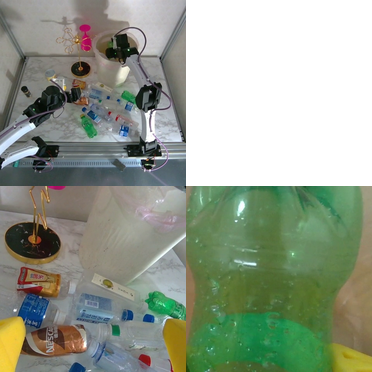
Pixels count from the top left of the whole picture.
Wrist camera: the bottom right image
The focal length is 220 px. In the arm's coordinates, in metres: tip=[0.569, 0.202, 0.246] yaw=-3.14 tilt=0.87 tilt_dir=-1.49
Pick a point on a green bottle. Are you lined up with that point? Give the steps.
Green bottle: at (264, 293)
Where the gripper would land if lowered straight down: (256, 356)
Gap right in the picture ≈ 0.005 m
Gap up in the picture ≈ 0.018 m
Picture right, in the arm's axes = (cos(yaw), sin(yaw)) = (cos(-3.14), sin(-3.14)) = (-1.000, -0.002)
Picture up, in the arm's axes = (-sin(yaw), cos(yaw)) = (0.002, -1.000)
Move = gap right * picture right + gap up * picture up = 0.005 * (-1.000, -0.002) + 0.018 * (0.002, -1.000) = (-0.005, -0.018) m
Target = tip + move = (0.569, 0.202) + (-0.005, -0.018) = (0.564, 0.184) m
Length of the move = sqrt((-0.005)^2 + (-0.018)^2) = 0.019 m
Lined up (within 0.02 m)? 0.019 < 0.02, so yes
